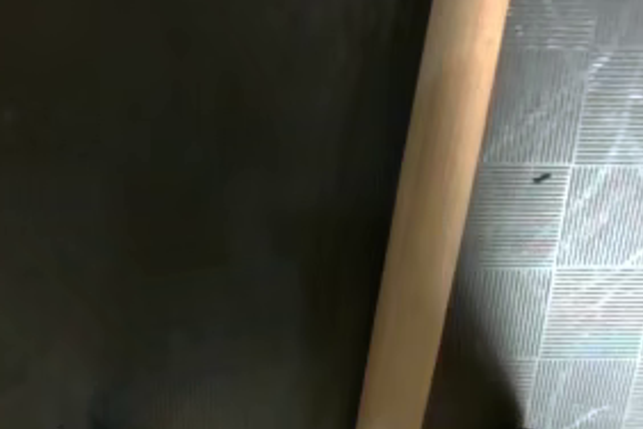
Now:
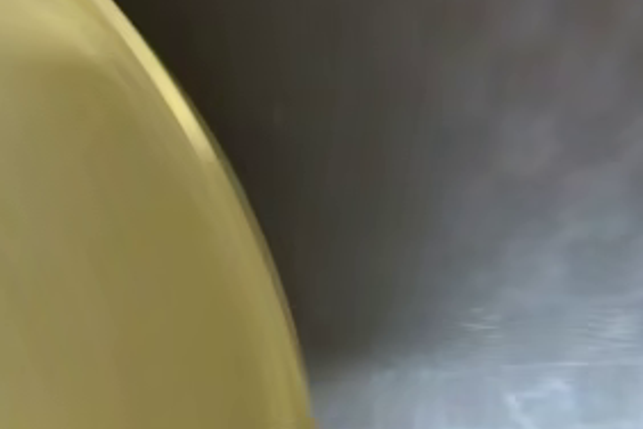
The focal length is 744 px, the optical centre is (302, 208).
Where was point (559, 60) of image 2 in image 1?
out of view
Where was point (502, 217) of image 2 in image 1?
out of view
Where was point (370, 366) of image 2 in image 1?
out of view
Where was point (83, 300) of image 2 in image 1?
out of view
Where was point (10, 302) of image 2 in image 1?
out of view
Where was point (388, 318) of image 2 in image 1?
out of view
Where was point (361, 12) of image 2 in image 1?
out of view
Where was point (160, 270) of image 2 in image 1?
out of view
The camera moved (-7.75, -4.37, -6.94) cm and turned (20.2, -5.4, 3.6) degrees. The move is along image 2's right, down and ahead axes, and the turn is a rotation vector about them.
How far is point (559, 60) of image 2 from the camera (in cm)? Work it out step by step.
In image 1: out of view, so can't triangulate
Depth ≈ 14.1 cm
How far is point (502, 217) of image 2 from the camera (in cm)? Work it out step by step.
In image 1: out of view, so can't triangulate
Depth ≈ 14.4 cm
